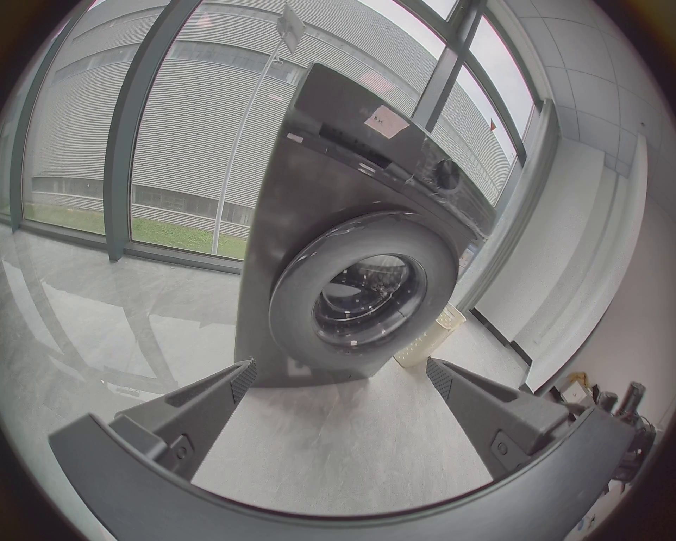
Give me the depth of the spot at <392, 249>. That's 35.0cm.
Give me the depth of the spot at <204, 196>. That's 79.7cm.
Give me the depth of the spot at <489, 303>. That's 201.1cm.
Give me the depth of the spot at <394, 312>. That's 54.7cm.
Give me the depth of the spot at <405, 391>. That's 78.1cm.
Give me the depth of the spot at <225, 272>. That's 99.3cm.
